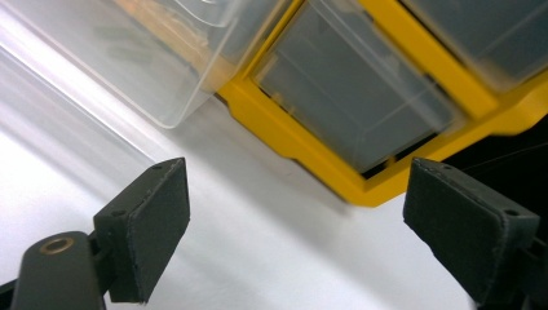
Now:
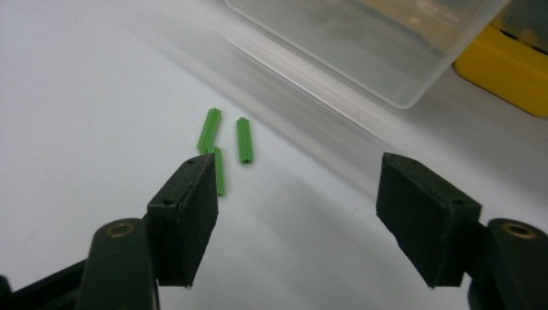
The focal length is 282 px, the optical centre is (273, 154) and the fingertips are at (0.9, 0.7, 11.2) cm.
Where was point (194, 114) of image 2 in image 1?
out of view
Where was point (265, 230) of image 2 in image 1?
out of view
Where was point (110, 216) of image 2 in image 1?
out of view
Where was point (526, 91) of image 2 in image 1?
[274, 136]
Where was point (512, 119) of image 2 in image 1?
[266, 156]
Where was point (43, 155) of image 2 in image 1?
out of view
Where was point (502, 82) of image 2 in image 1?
[260, 126]
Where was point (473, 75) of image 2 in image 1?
[241, 117]
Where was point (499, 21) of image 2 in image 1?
[258, 79]
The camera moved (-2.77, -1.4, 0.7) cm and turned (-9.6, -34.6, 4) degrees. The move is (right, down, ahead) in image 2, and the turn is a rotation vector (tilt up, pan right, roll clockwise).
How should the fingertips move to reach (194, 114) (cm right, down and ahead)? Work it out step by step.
In image 1: out of view, so can't triangulate
Depth by eye ≈ 15.3 cm
Right of the camera = (x - centre x) · depth / focal length = (194 - 273) · 15.3 / 282 = -4.3 cm
Down from the camera = (y - centre y) · depth / focal length = (114 - 154) · 15.3 / 282 = -2.2 cm
From the fingertips = (right, down, depth) - fingertips = (-4.3, -2.2, 15.3) - (0.9, 0.7, 11.2) = (-5.2, -2.9, 4.1) cm
Between the fingers? no
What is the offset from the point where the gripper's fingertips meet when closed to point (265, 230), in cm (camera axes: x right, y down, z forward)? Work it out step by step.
In image 1: out of view, so can't triangulate
Depth by eye ≈ 12.8 cm
Right of the camera = (x - centre x) · depth / focal length = (265 - 273) · 12.8 / 282 = -0.4 cm
Down from the camera = (y - centre y) · depth / focal length = (230 - 154) · 12.8 / 282 = 3.4 cm
From the fingertips = (right, down, depth) - fingertips = (-0.4, 3.4, 12.8) - (0.9, 0.7, 11.2) = (-1.3, 2.7, 1.6) cm
Between the fingers? no
